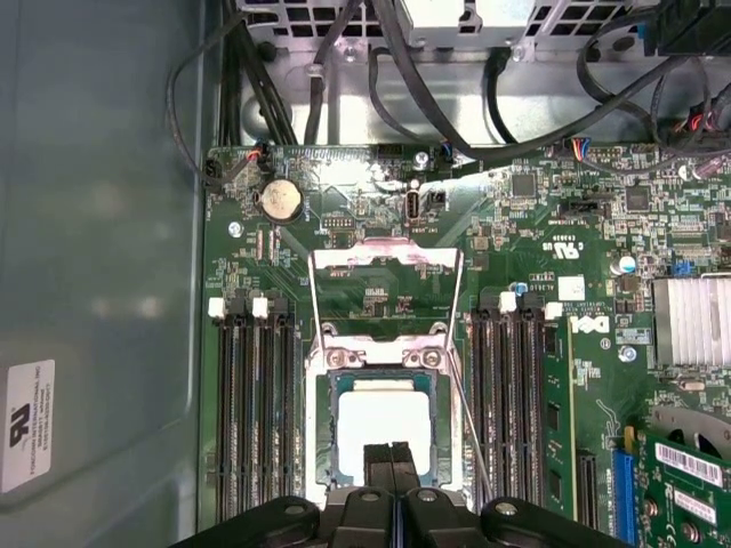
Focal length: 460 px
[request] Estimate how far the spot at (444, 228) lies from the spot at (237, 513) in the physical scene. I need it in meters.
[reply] I'd say 0.171 meters.
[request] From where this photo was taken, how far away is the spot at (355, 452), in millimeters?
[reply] I'd say 209 millimeters.
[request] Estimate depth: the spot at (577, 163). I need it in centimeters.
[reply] It's 23.1 centimeters away.
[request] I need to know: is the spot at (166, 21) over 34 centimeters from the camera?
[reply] No.
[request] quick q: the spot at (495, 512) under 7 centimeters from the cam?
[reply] No.
